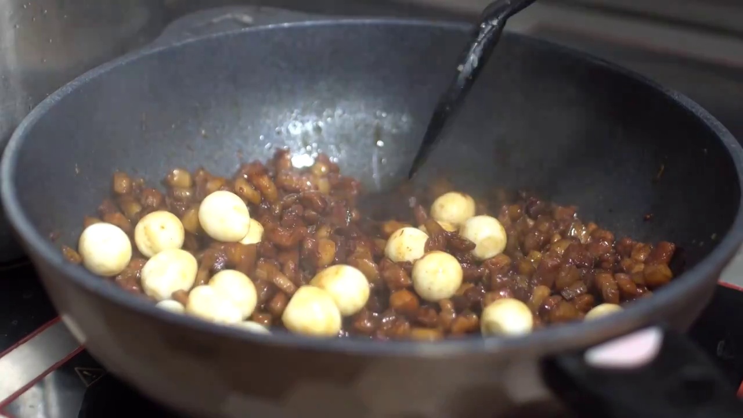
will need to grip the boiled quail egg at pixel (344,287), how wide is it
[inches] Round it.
1 inch, roughly.
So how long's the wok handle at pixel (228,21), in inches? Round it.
Looks like 4 inches.
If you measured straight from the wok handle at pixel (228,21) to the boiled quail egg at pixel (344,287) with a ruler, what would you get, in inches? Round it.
The distance is about 9 inches.
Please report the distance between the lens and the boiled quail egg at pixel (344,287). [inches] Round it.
Close to 17 inches.
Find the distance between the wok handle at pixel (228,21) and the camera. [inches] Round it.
Estimated at 24 inches.
